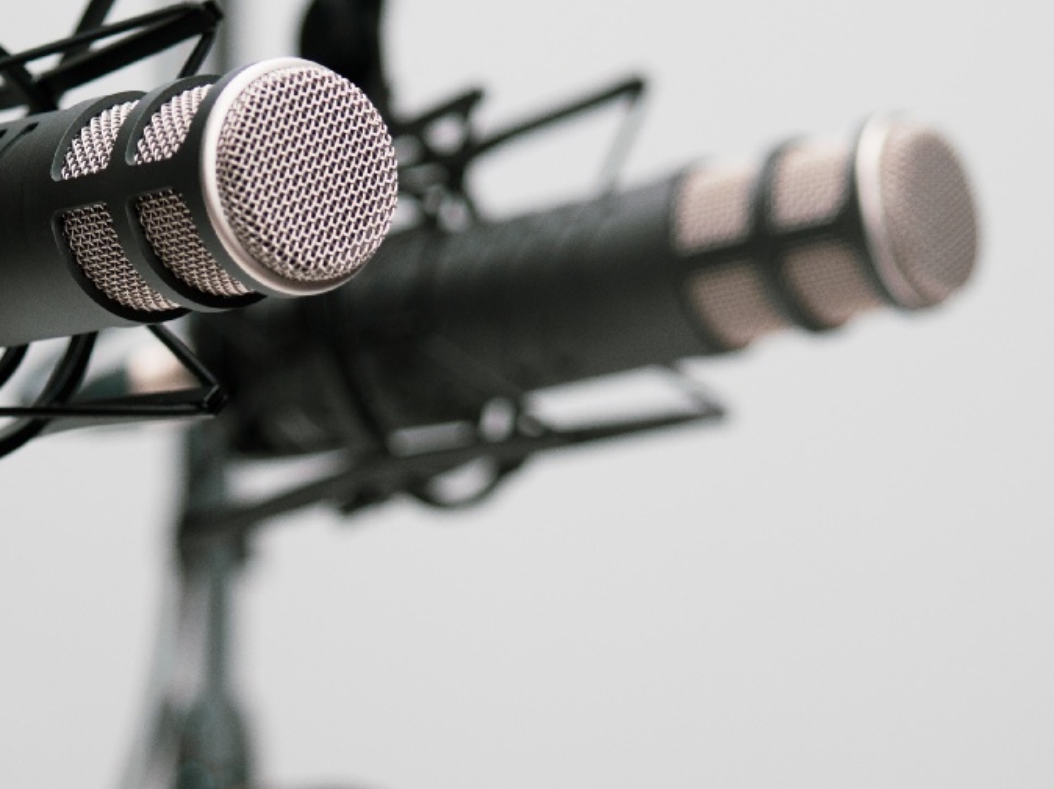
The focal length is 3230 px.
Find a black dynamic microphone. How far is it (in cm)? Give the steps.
Pixel: (598, 292)
Opposite edges: (141, 386), (967, 192)
Span in the image = √((967 − 141)² + (386 − 192)²) = 848 px
True span ≈ 22.2 cm
Depth = focal length × true span / span in the image = 3230 × 22.2 / 848 = 84.6 cm
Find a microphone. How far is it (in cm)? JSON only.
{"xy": [57, 224], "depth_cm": 61.8}
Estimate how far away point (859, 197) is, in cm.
77.6
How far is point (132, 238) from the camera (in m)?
0.608
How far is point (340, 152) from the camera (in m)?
0.604
